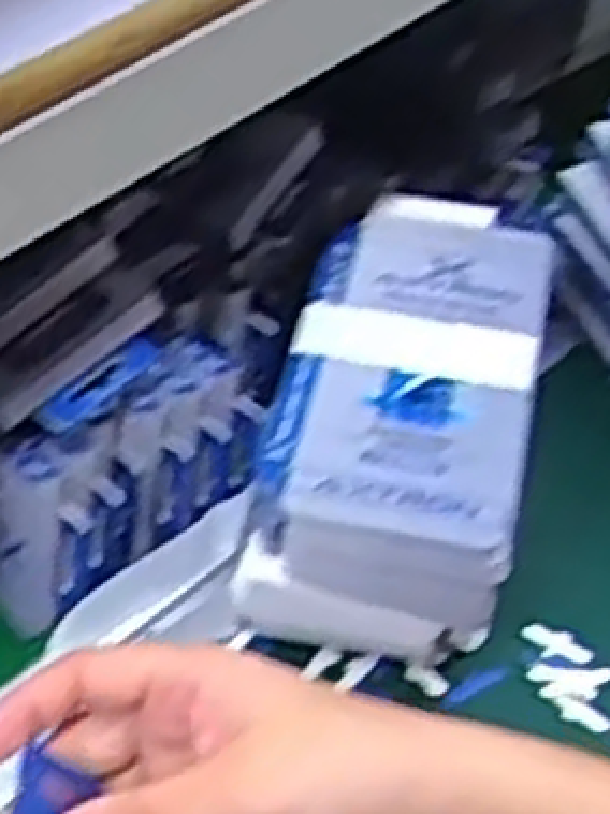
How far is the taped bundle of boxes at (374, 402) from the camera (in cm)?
61.0
